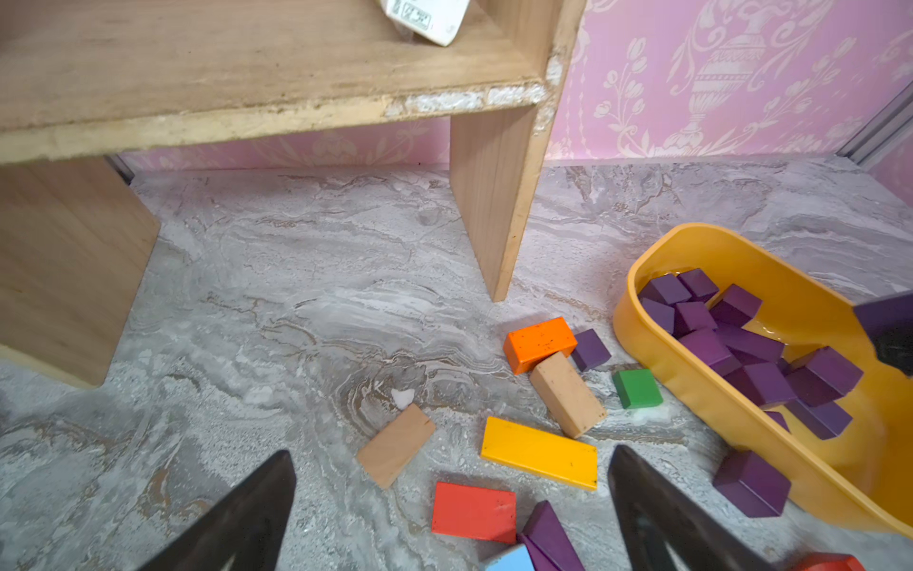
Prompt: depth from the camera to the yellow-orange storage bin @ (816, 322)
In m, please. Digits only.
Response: 0.303

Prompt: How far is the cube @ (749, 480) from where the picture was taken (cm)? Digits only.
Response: 23.6

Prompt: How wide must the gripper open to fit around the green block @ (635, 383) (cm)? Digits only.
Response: 3.5

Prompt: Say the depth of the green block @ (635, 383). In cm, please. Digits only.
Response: 28.8

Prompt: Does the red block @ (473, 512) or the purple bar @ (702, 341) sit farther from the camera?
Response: purple bar

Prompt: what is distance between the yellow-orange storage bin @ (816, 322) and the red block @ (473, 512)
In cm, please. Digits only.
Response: 35.7

